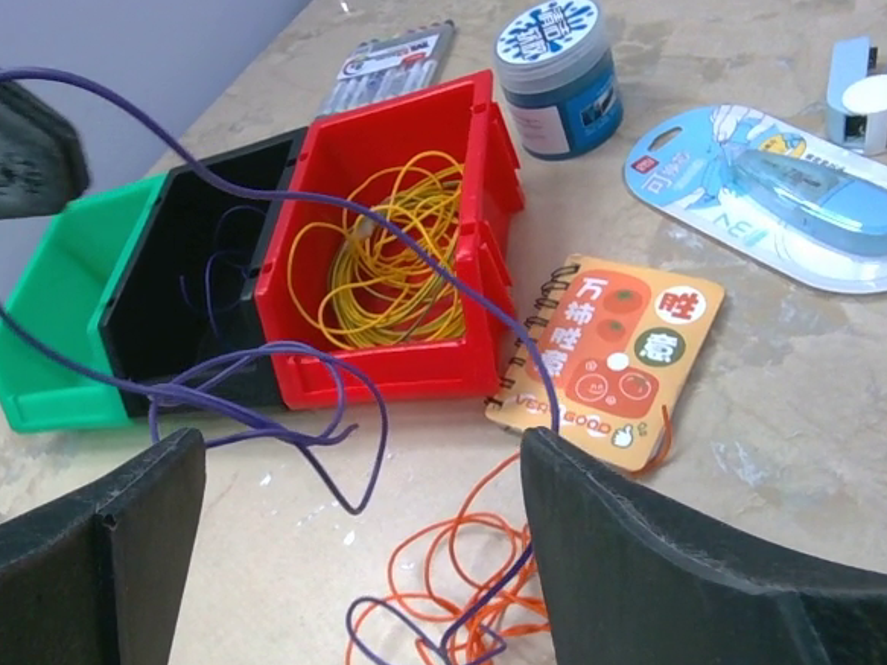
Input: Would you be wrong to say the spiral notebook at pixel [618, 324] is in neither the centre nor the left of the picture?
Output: no
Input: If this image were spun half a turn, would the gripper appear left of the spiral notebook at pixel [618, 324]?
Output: no
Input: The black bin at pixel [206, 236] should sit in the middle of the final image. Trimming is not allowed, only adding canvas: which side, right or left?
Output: left
